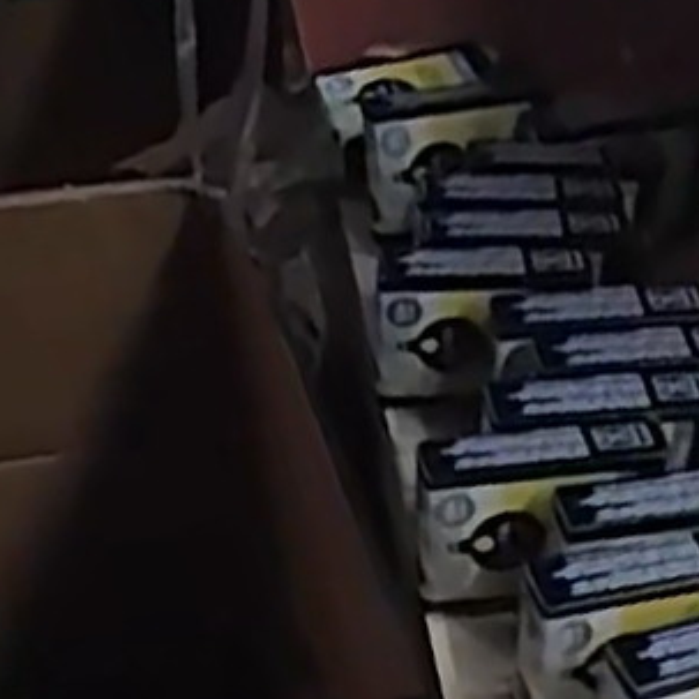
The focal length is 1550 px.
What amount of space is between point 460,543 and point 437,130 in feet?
0.66

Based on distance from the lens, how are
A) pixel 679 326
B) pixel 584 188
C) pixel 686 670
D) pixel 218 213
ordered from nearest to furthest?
pixel 686 670
pixel 679 326
pixel 584 188
pixel 218 213

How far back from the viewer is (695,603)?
410 millimetres

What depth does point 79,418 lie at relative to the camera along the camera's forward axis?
0.83 meters

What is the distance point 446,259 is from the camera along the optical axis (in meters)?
0.53

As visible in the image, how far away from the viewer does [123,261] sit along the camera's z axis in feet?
2.52

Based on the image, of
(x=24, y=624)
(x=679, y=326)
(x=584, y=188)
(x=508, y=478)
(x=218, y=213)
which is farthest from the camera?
(x=24, y=624)

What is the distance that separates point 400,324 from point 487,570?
103 mm

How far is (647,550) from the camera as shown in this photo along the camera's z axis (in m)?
0.42

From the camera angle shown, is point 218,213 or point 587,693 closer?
point 587,693

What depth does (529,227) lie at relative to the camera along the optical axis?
544mm

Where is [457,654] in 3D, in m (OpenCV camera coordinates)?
(0.033, 0.092, 0.464)

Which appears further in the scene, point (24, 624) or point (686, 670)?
point (24, 624)

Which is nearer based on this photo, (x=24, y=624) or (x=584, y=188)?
(x=584, y=188)

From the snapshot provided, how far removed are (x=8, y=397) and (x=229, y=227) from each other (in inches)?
6.26

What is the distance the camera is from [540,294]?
1.689ft

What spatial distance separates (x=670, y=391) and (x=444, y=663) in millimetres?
108

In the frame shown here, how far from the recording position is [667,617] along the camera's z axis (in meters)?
0.41

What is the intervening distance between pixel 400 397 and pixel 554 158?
109mm

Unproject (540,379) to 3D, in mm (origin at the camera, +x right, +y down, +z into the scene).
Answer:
(59, 9, 479)

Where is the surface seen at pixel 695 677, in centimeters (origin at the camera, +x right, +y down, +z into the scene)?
(8.9, 8.4, 39.0)

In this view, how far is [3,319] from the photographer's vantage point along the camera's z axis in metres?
0.78
